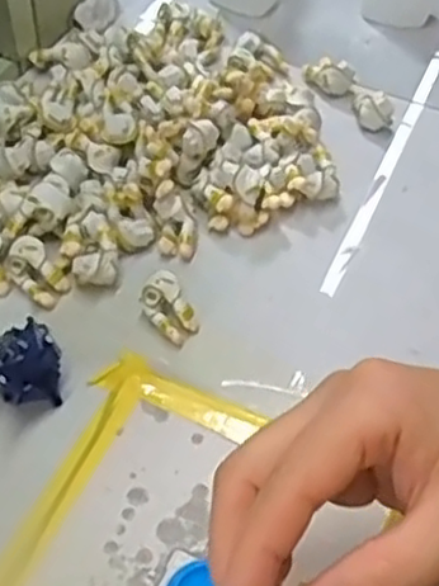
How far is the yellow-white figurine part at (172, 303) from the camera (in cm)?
36.5
